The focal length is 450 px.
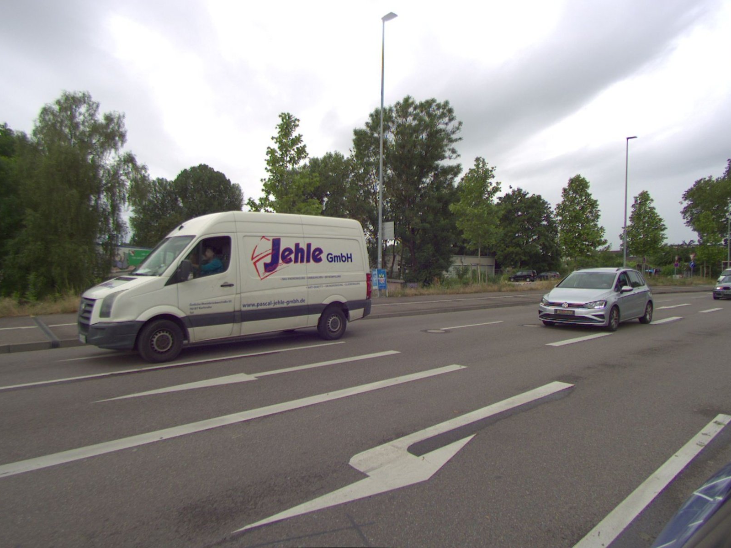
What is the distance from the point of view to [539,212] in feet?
258

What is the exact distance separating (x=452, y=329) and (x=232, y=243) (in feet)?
19.1

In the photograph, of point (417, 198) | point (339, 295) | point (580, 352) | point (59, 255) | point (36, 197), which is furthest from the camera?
point (417, 198)

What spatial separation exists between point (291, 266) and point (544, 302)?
715cm

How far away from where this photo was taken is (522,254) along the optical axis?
250ft

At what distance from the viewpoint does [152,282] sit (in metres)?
7.23

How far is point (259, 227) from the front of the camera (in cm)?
865

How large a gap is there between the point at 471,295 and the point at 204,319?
16.9 metres

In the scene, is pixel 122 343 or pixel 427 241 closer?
pixel 122 343

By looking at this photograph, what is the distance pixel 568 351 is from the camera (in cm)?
831

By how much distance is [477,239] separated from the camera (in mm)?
28172

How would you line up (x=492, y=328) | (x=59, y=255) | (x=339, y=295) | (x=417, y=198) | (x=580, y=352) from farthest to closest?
(x=417, y=198) → (x=59, y=255) → (x=492, y=328) → (x=339, y=295) → (x=580, y=352)

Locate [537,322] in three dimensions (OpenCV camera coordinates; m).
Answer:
(4.83, 1.31, 13.08)

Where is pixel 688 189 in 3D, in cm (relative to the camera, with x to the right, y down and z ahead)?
(4719, -1197, 6861)

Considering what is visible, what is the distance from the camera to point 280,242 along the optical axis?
8.91 m

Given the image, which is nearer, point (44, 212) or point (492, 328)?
point (492, 328)

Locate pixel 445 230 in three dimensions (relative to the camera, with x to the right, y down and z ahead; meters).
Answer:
(6.94, -3.67, 39.90)

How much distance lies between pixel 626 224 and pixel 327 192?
95.6 feet

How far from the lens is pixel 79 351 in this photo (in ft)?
26.5

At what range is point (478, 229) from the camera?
27.1 metres

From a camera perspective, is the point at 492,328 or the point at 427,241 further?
the point at 427,241

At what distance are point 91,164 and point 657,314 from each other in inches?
1401

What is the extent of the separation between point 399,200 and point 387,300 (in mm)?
24155
